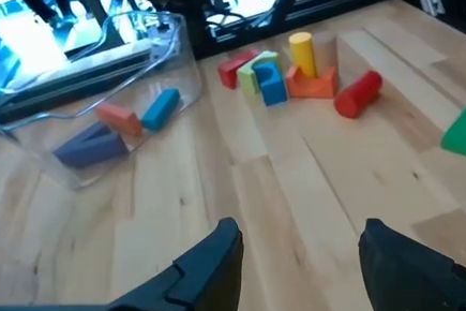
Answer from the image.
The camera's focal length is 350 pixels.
Robot, how far forward along the approach axis is the green block seen at 463,135 from your fingertips?
(A) 8.9 inches
(B) 24.3 inches
(C) 5.4 inches
(D) 14.7 inches
=> A
6 inches forward along the gripper axis — would that still leave it short of the orange arch block seen at 305,87?
(A) Yes
(B) No
=> A
How far must the arm move sideways so the gripper is aligned with the green block seen at 463,135?
(A) left: 6.9 inches
(B) right: 6.9 inches
=> B
how much sideways and how much vertical for the gripper to target the orange arch block seen at 305,87
(A) right: 1.4 inches, up: 0.5 inches
(B) left: 1.4 inches, up: 0.5 inches
=> A
